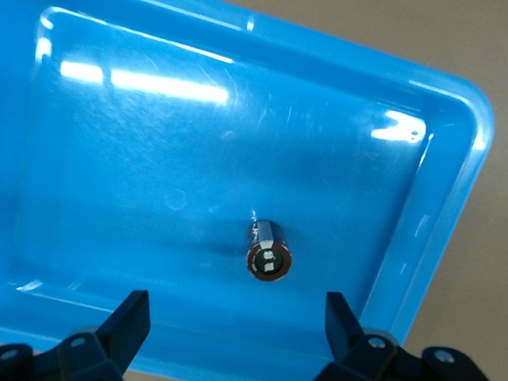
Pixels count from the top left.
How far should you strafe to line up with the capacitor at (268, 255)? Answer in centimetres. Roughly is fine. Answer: 2 cm to the right
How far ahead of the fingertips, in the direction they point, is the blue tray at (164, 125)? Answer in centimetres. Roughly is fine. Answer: 7 cm
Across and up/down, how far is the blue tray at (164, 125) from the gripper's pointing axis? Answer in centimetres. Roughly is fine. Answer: 6 cm to the left, 11 cm up
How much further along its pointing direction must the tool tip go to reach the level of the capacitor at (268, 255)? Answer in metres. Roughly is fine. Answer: 0.04 m
